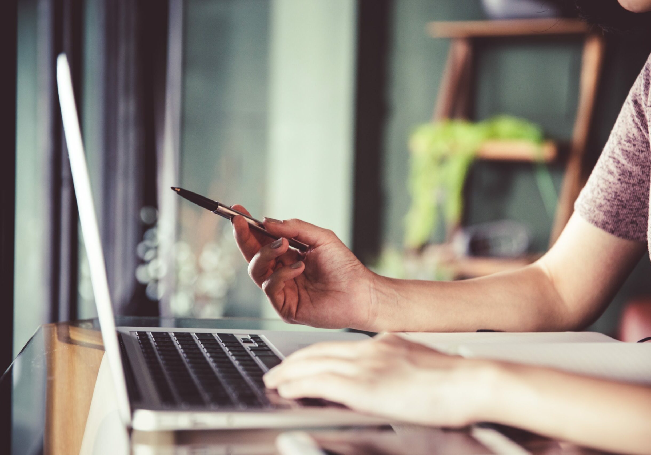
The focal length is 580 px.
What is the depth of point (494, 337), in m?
0.694
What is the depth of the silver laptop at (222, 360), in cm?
46.9
